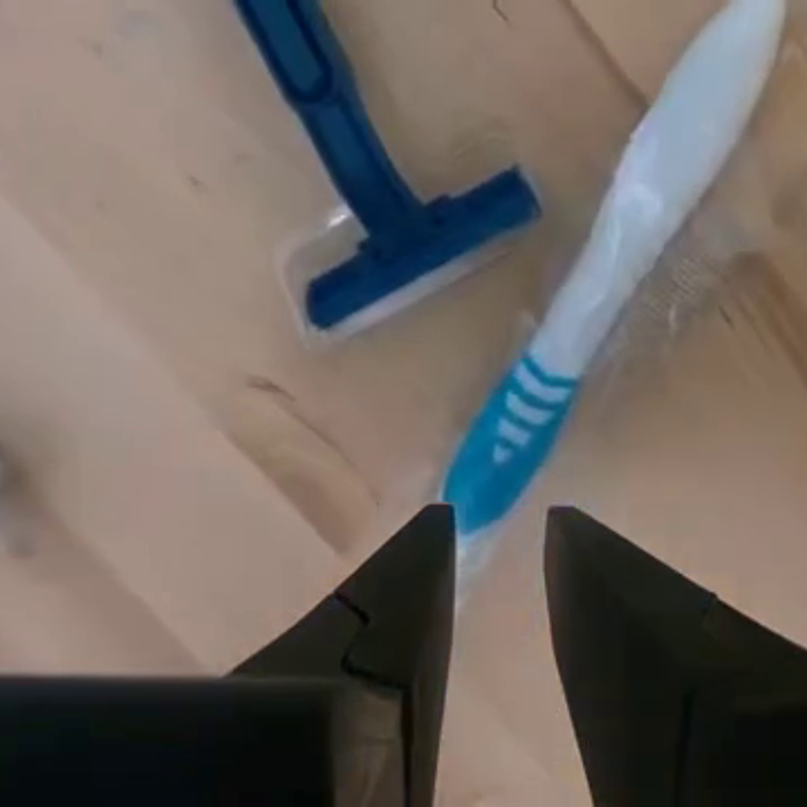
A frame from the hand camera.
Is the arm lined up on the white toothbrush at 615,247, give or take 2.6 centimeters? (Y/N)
N
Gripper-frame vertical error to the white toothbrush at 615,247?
up 4.0 centimeters
